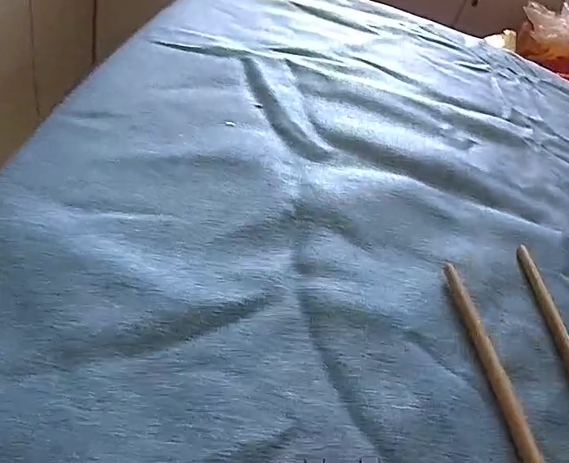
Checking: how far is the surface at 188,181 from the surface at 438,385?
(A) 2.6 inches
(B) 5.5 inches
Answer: (B)
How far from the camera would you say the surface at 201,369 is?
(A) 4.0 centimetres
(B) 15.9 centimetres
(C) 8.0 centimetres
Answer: (B)
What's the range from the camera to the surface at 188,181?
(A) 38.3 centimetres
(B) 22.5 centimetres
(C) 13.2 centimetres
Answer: (B)
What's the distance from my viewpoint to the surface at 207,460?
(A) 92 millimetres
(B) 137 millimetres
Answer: (B)
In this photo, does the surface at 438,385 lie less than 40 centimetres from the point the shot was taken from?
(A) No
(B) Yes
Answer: (B)
